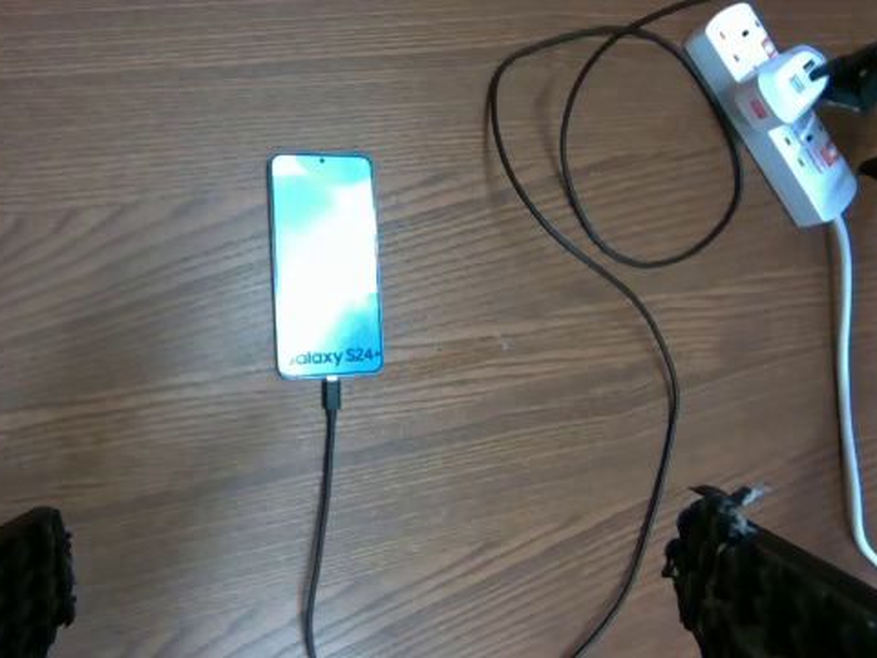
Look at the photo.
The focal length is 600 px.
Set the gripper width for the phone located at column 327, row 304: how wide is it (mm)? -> 75 mm
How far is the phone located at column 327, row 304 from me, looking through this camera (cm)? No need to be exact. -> 42 cm
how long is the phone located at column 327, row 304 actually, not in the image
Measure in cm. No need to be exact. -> 16 cm
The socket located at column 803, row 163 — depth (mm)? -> 515 mm
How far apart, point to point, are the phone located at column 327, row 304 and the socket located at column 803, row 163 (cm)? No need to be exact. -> 44 cm
